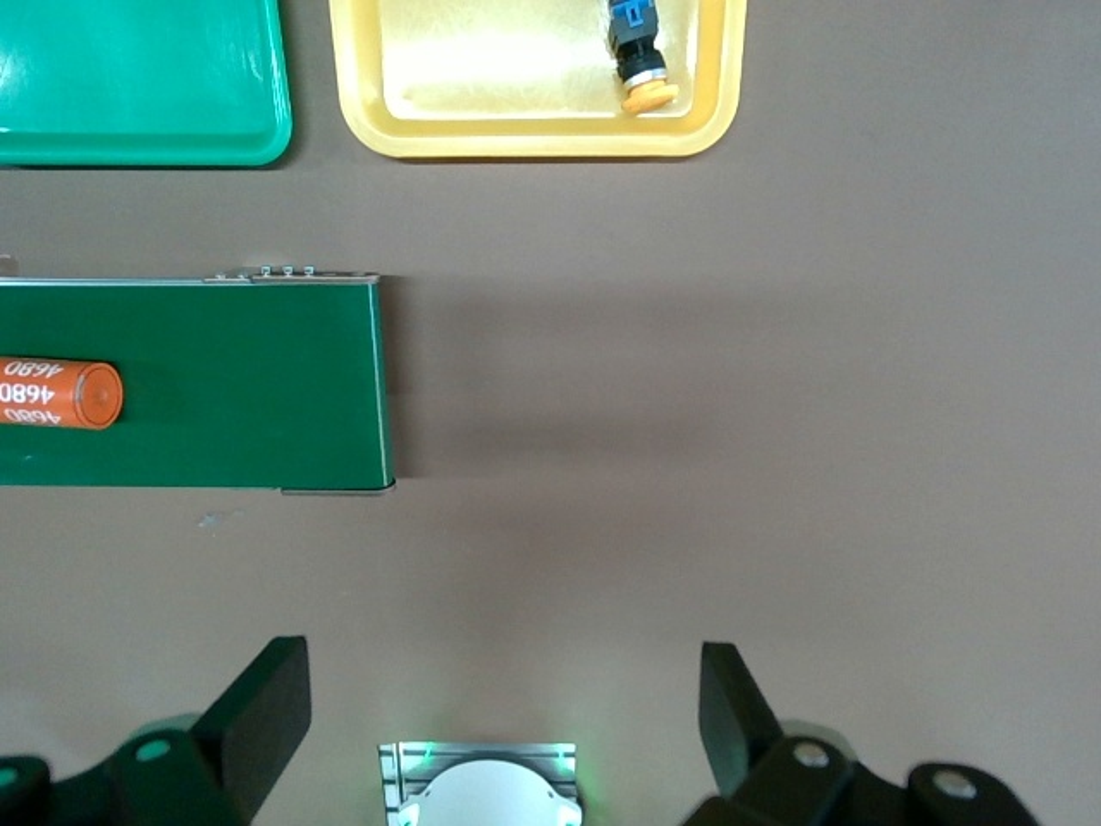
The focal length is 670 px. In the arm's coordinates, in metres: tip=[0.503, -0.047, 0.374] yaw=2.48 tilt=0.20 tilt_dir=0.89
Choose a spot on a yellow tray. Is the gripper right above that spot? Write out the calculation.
Yellow tray: at (444, 78)
Spot straight below the gripper: (538, 341)
Offset right in the picture ≈ -0.062 m
Offset up in the picture ≈ 0.187 m
Picture right, in the arm's axes = (cos(yaw), sin(yaw)) = (cos(2.48), sin(2.48)) = (-0.789, 0.614)
Picture up, in the arm's axes = (-sin(yaw), cos(yaw)) = (-0.614, -0.789)
Move = offset right × picture right + offset up × picture up = -0.062 × (-0.789, 0.614) + 0.187 × (-0.614, -0.789) = (-0.066, -0.186) m
New position = tip + move = (0.503, -0.047) + (-0.066, -0.186) = (0.437, -0.233) m
Distance to move = √((-0.066)² + (-0.186)²) = 0.197 m
Lined up (within 0.02 m)? 0.197 ≥ 0.02, so no
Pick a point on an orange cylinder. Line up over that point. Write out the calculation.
Orange cylinder: at (43, 391)
Spot straight below the gripper: (538, 341)
Offset right in the picture ≈ -0.323 m
Offset up in the picture ≈ -0.010 m
Picture right, in the arm's axes = (cos(yaw), sin(yaw)) = (cos(2.48), sin(2.48)) = (-0.789, 0.614)
Picture up, in the arm's axes = (-sin(yaw), cos(yaw)) = (-0.614, -0.789)
Move = offset right × picture right + offset up × picture up = -0.323 × (-0.789, 0.614) + (-0.010) × (-0.614, -0.789) = (0.261, -0.190) m
New position = tip + move = (0.503, -0.047) + (0.261, -0.190) = (0.764, -0.237) m
Distance to move = √(0.261² + (-0.190)²) = 0.323 m
Lined up before moving (within 0.02 m)? 0.323 ≥ 0.02, so no
